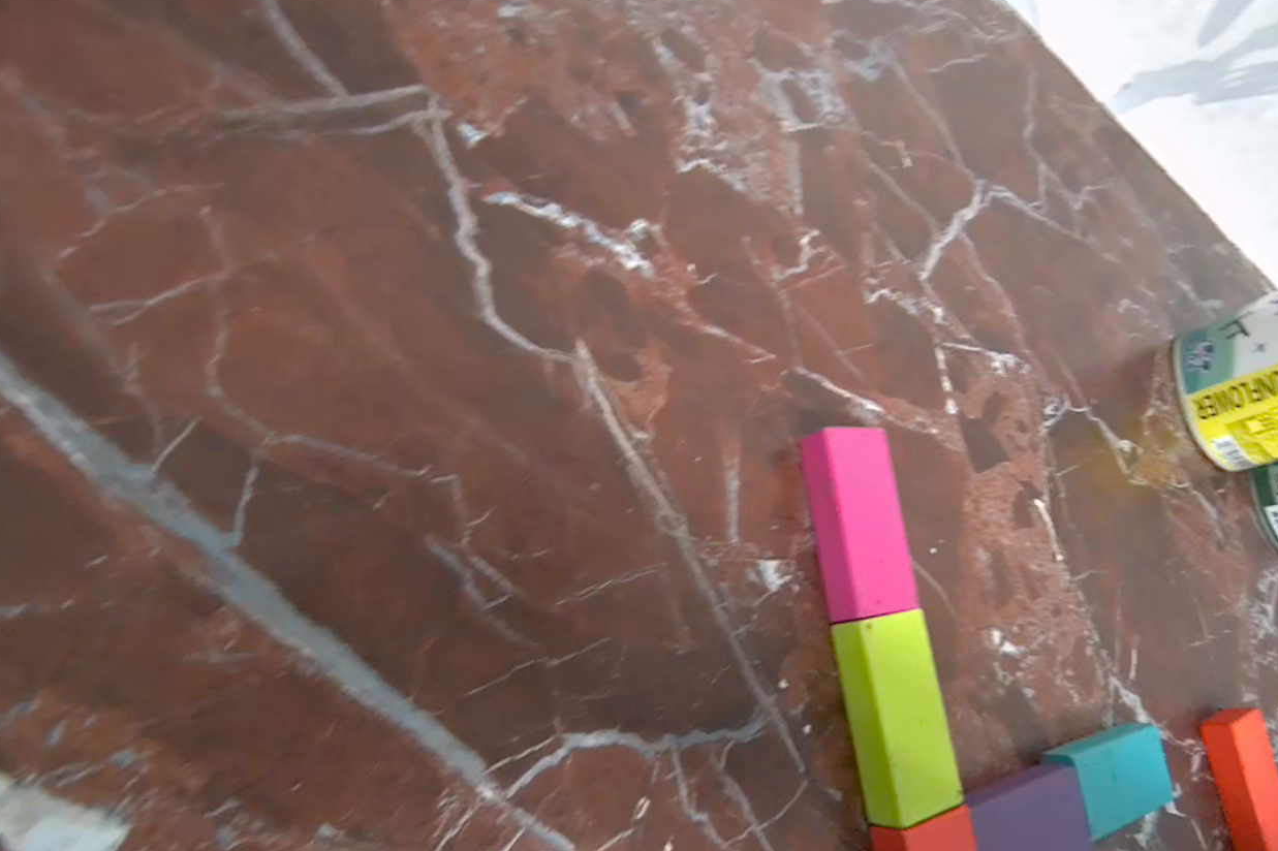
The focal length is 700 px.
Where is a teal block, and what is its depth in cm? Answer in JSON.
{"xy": [1118, 780], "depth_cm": 26.7}
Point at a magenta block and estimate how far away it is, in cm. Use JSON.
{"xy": [858, 526], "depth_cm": 22.8}
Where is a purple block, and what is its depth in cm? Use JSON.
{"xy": [1033, 822], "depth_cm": 23.9}
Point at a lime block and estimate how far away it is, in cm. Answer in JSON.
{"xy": [897, 715], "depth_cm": 21.9}
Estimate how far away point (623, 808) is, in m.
0.185
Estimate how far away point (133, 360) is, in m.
0.153
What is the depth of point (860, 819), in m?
0.221
